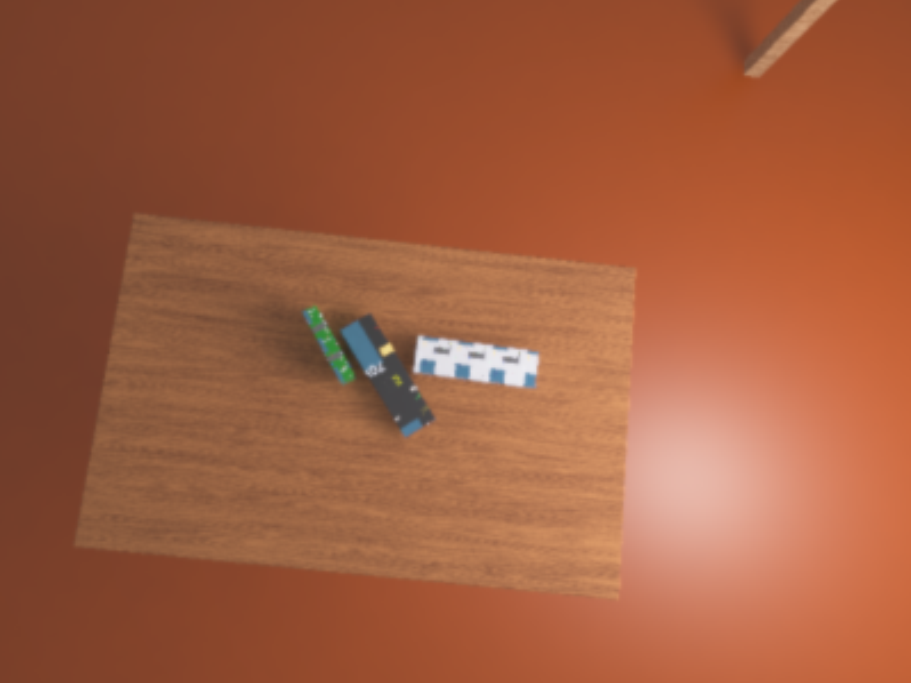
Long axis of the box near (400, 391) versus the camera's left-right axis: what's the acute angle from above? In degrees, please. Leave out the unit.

58

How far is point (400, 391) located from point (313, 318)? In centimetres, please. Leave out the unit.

18.3

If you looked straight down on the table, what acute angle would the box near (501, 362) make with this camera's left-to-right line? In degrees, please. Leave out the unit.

7

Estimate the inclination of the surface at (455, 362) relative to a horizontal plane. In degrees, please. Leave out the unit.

0

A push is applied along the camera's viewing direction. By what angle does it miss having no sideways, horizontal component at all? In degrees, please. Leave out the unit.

9

